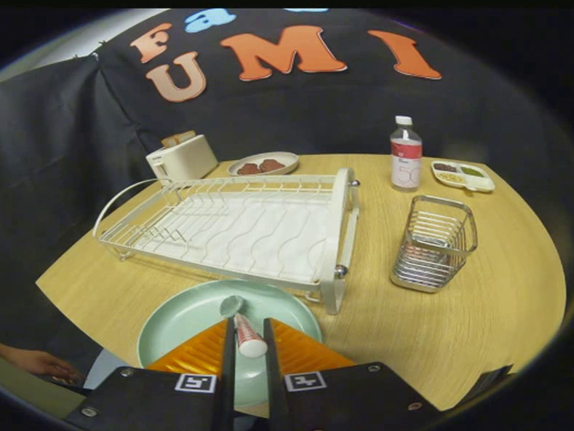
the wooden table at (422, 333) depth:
0.190m.
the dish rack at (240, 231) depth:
0.395m.
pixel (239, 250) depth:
0.354m.
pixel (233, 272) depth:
0.240m.
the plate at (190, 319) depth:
0.235m.
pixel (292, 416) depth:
0.045m.
